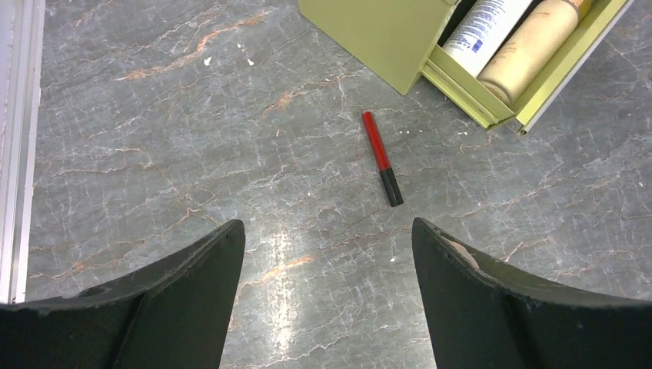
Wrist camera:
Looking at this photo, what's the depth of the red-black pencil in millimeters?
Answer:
333
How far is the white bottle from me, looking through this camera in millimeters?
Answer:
297
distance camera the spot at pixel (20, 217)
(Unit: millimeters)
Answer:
341
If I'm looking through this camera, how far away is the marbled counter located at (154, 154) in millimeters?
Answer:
348
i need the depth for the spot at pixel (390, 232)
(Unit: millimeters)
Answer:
335
